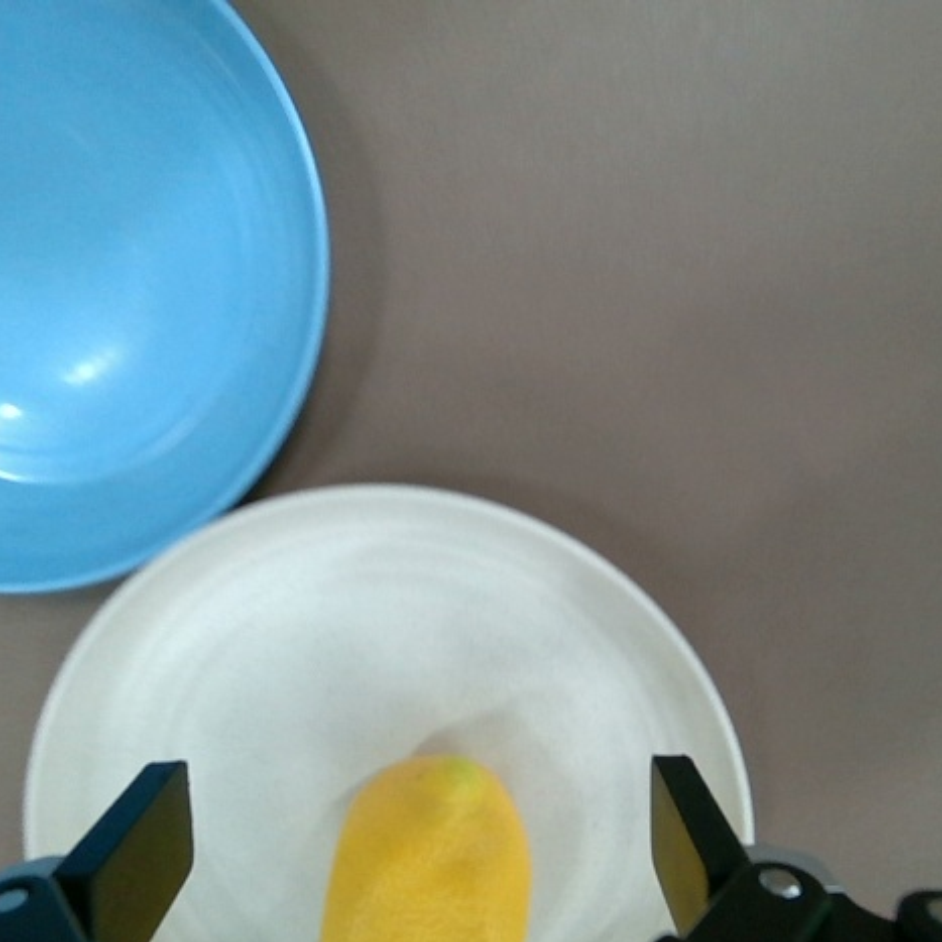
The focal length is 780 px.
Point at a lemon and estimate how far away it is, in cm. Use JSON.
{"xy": [430, 876], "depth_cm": 20.2}
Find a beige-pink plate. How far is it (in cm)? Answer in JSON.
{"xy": [327, 606], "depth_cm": 24.0}
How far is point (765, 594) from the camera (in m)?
0.255
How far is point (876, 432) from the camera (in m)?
0.248
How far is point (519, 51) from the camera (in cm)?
23.4
